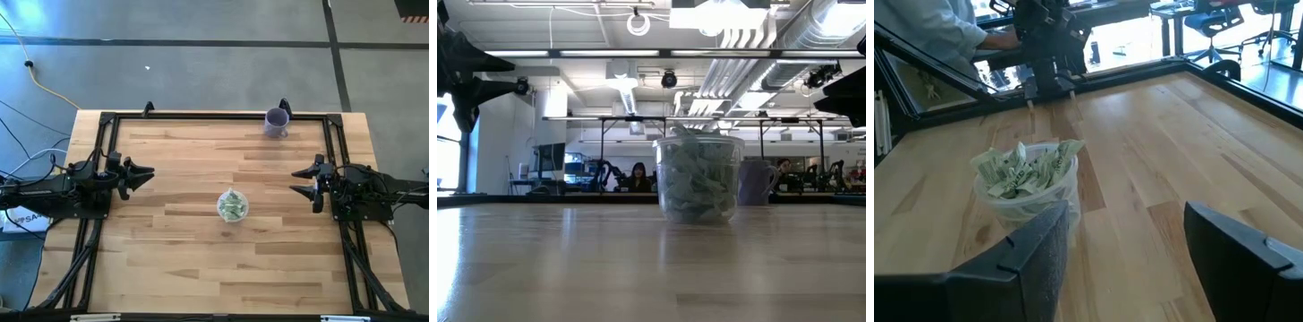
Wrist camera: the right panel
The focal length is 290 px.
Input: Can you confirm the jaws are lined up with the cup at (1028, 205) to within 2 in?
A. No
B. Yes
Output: A
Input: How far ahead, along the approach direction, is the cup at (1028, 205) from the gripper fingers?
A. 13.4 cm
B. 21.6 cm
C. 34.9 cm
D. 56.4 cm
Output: A
